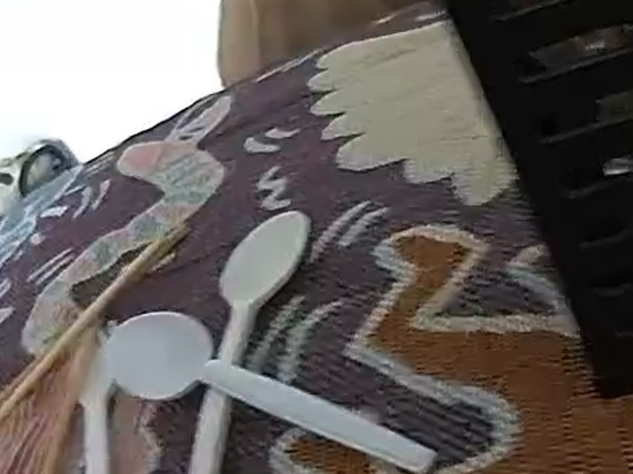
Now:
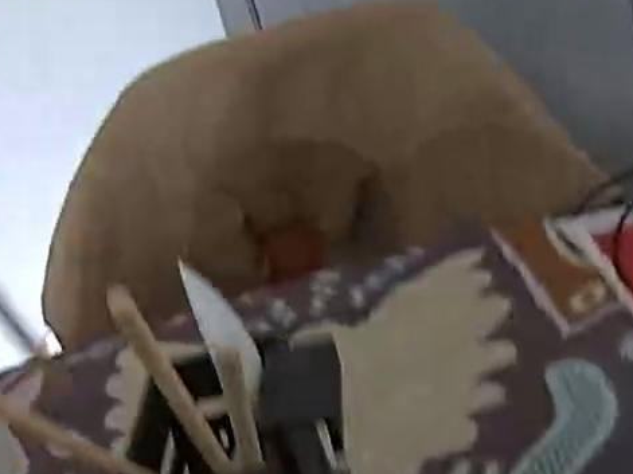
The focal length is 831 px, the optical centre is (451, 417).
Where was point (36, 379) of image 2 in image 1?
[224, 103]
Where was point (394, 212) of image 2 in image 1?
out of view
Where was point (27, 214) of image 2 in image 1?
[184, 27]
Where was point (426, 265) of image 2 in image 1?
out of view
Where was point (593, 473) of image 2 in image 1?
out of view
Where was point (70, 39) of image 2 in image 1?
out of view
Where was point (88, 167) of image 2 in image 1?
out of view
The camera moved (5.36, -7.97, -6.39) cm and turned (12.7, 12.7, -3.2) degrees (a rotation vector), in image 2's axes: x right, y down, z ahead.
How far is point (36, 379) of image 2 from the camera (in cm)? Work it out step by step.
Match in image 1: (224, 103)
Lens distortion: too large to triangulate
Estimated depth ≈ 55.8 cm
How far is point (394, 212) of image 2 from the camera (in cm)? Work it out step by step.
Match in image 1: out of view, so can't triangulate
Estimated depth ≈ 69.5 cm
